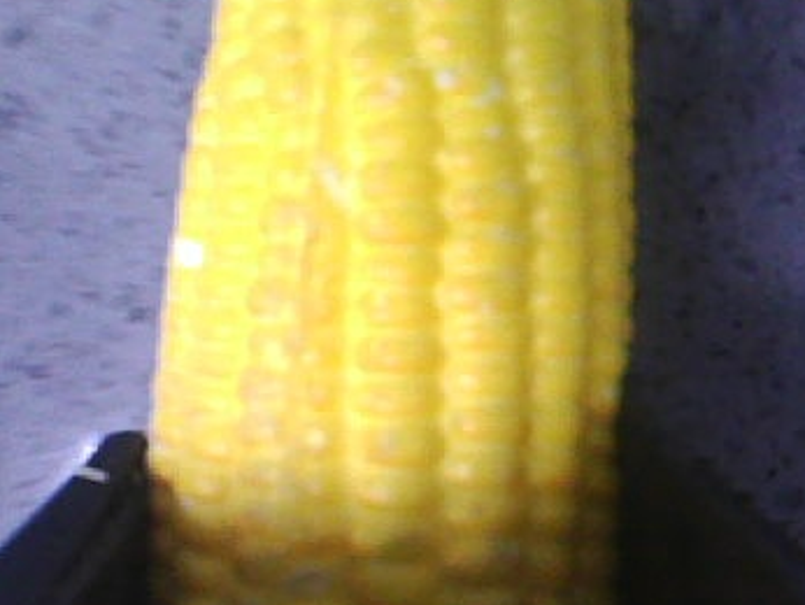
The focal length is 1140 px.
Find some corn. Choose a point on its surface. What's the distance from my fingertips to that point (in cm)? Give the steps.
Where the fingertips would meet: at (392, 513), depth ≈ 11.7 cm
Corn: at (394, 347), depth ≈ 9.4 cm
Forward = object depth - fingertip depth = 9.4 - 11.7 = -2.3 cm
Right of the fingertips ≈ 0.0 cm
Down from the fingertips ≈ -2.0 cm
Total distance = √(forward² + right² + down²) = √((-2.3)² + 0.0² + (-2.0)²) = 3.0 cm
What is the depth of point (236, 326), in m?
0.10
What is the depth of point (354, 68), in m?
0.10
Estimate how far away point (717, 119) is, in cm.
15.2
